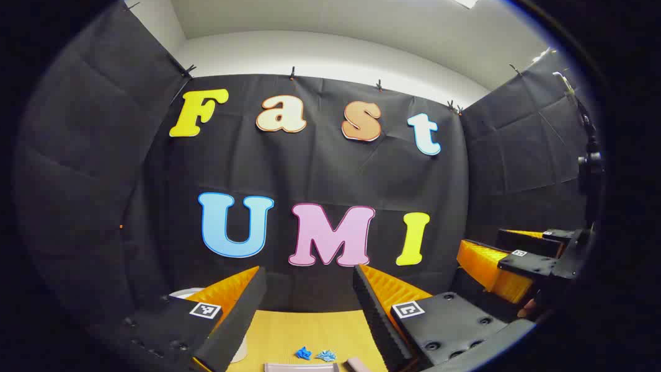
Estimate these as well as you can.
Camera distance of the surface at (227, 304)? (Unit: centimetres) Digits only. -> 7.6
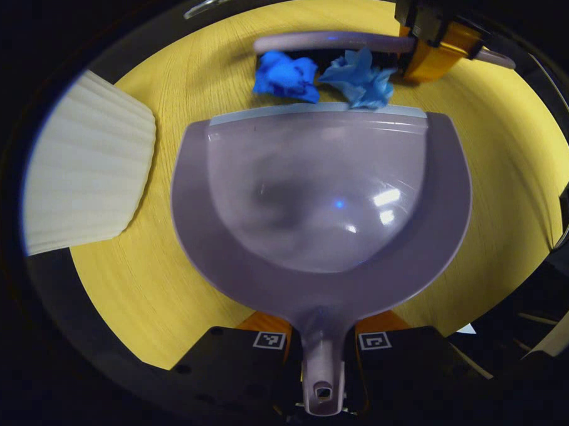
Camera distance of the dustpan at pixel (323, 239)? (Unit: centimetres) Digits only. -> 12.3
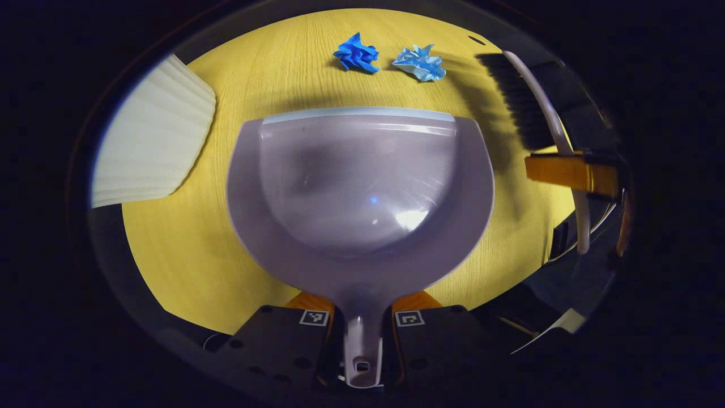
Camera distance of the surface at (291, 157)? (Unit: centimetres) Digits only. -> 12.2
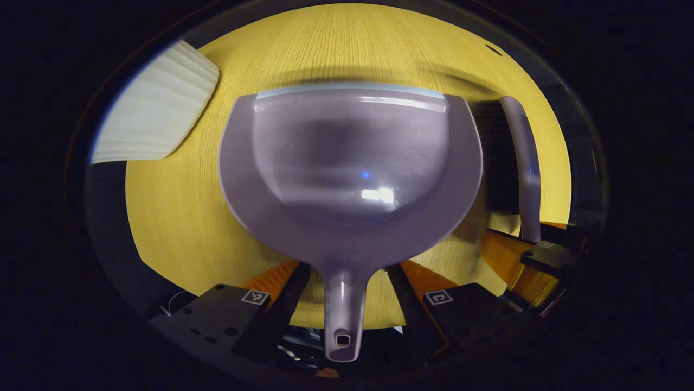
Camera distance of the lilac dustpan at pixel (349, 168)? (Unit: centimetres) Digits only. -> 12.3
